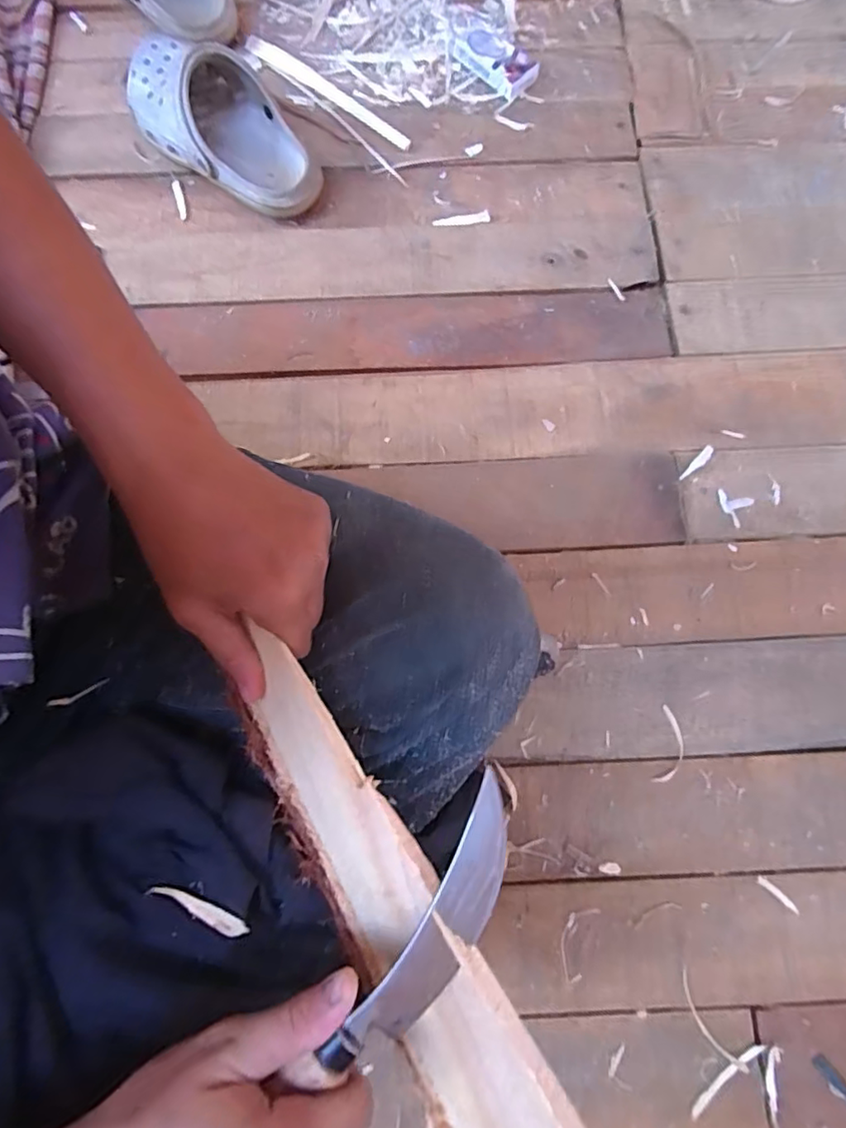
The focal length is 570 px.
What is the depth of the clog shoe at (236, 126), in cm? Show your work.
Edges: (128, 65), (323, 176)
Real size across the line of sight: about 24.6 cm
Size in pixels = sqrt((323 - 128)^2 + (176 - 65)^2) = 224 px
Depth = focal length * real size / size in pixels = 570 * 24.6 / 224 = 62.6 cm
